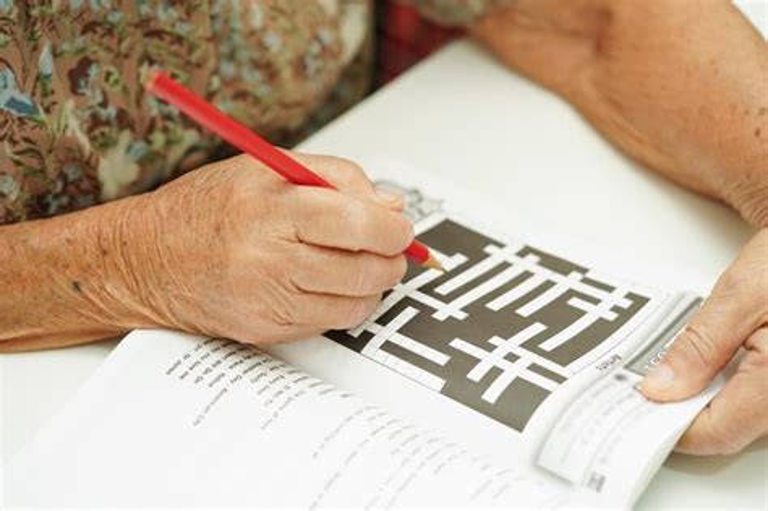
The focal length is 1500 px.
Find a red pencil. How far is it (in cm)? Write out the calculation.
Location: (253, 146)
Opposite edges: (149, 75), (444, 270)
Size in the image = √((444 - 149)² + (270 - 75)²) = 354 px
Physical size ≈ 16.5 cm
Distance from the camera = focal length · physical size / size in the image = 1500 · 16.5 / 354 = 69.9 cm
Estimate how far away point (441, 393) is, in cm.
75.5
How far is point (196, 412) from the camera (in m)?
0.739
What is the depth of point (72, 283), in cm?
80.1
